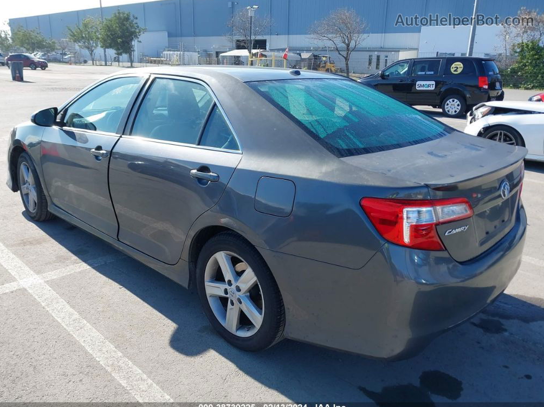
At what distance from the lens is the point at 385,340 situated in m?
2.19

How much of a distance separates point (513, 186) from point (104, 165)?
2.84m

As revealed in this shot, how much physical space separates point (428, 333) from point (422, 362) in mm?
751

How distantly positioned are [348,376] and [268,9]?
189 feet

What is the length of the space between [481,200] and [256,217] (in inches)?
45.8

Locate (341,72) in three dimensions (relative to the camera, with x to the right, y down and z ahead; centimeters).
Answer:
(622, -1179, 4104)

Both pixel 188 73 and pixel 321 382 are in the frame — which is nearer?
pixel 321 382

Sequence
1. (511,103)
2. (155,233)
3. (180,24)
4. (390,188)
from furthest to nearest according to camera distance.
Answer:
1. (180,24)
2. (511,103)
3. (155,233)
4. (390,188)

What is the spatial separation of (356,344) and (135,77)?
8.72 ft

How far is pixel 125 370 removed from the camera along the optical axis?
8.81 ft

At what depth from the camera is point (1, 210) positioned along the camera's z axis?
5371mm

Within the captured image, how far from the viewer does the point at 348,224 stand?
216 cm

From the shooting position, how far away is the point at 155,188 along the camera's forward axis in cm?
310

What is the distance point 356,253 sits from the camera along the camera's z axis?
215 centimetres

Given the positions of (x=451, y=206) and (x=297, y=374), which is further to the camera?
(x=297, y=374)

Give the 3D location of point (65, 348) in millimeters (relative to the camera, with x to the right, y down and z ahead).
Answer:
(-1282, 901, 2866)

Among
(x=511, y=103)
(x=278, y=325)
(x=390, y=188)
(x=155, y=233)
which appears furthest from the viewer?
(x=511, y=103)

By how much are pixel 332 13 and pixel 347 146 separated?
151 feet

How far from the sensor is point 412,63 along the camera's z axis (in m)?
14.7

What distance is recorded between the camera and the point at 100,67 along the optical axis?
53808mm

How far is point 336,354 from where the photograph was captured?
289 centimetres

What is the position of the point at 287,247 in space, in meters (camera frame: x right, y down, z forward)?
(0.08, 0.22, 2.35)

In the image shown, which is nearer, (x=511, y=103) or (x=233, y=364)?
(x=233, y=364)
